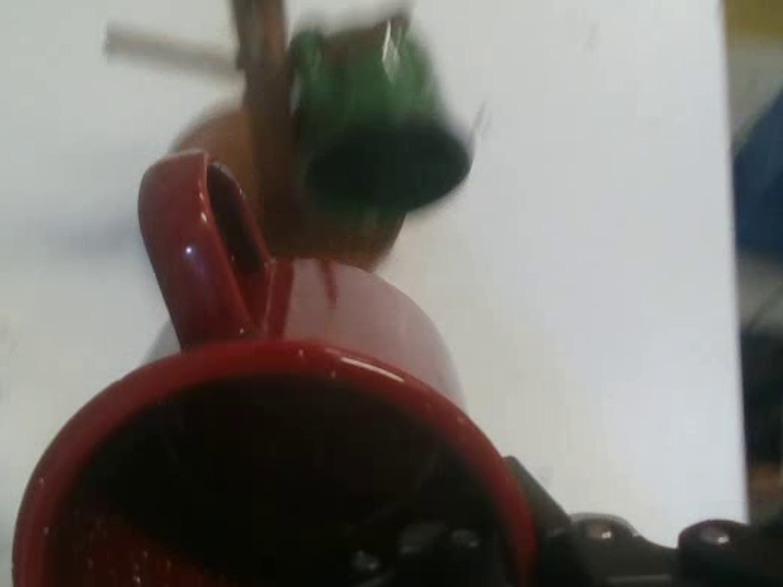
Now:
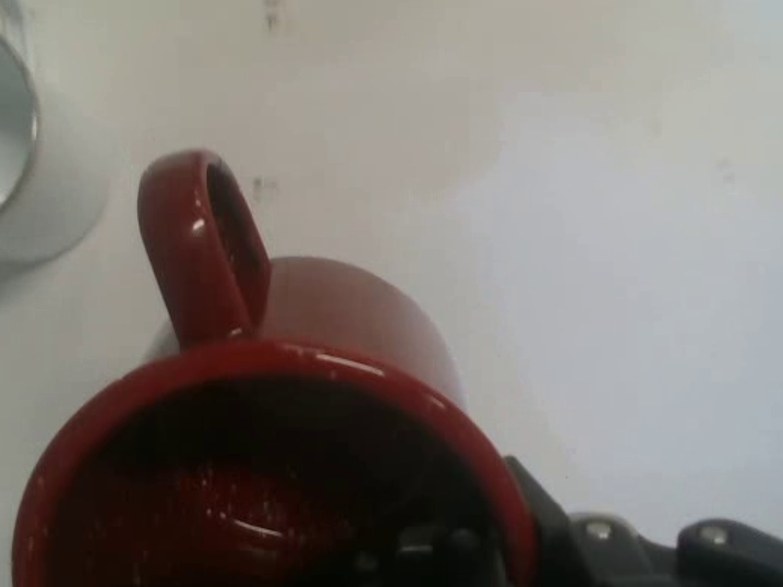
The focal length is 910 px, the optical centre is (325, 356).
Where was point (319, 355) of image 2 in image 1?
moved
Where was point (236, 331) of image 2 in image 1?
moved
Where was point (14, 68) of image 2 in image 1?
out of view
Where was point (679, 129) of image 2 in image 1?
out of view
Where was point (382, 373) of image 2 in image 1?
moved
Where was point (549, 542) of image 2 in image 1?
on the gripper
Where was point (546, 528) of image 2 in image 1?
on the gripper
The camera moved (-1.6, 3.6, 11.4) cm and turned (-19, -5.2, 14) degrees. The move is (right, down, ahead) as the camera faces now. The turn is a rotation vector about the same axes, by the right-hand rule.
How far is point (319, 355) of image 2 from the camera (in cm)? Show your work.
In image 1: it moved, so can't triangulate
Estimated depth ≈ 14.0 cm
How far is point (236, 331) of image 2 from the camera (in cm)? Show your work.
In image 1: it moved, so can't triangulate
Estimated depth ≈ 15.0 cm
